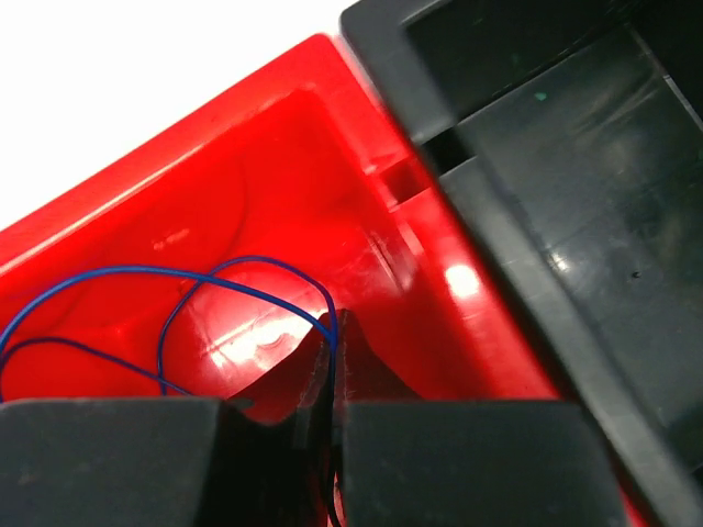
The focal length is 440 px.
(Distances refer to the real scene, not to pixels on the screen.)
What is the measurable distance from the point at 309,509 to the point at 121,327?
0.114m

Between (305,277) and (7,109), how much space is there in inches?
5.57

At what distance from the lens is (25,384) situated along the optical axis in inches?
4.55

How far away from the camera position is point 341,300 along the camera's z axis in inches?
6.10

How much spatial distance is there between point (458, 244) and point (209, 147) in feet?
0.169

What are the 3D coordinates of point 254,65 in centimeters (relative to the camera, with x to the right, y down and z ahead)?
(-3.8, -7.8, 16.7)

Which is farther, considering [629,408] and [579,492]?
[629,408]

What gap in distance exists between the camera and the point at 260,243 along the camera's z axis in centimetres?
15.1

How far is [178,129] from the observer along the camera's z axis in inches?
3.33

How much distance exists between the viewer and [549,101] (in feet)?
0.507

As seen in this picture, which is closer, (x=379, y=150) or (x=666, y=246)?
(x=379, y=150)

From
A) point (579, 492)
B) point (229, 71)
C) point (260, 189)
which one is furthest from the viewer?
point (229, 71)

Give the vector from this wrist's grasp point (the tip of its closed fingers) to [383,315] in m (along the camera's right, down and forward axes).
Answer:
(0.016, -0.002, 0.004)

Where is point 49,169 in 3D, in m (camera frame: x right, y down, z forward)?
(-0.120, -0.038, 0.169)

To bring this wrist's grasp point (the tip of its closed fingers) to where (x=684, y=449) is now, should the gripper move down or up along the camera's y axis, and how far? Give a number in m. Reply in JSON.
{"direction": "down", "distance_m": 0.042}

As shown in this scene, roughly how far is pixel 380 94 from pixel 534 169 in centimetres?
9.3

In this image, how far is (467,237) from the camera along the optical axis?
7.9 centimetres

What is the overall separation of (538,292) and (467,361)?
19mm

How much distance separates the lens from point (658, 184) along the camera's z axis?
0.491 ft

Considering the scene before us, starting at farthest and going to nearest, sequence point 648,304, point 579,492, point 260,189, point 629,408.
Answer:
point 648,304 → point 260,189 → point 629,408 → point 579,492

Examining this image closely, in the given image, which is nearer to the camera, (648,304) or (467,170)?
(467,170)

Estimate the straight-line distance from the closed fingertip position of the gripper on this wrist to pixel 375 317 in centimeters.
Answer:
1.4

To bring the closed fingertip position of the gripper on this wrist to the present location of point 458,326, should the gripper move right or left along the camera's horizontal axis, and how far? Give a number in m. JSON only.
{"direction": "right", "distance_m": 0.024}

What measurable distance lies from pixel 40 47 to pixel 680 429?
0.278 metres

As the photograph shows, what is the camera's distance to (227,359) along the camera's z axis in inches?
6.15

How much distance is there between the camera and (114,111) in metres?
0.169

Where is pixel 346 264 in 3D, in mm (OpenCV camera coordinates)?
(-3, -1, 156)
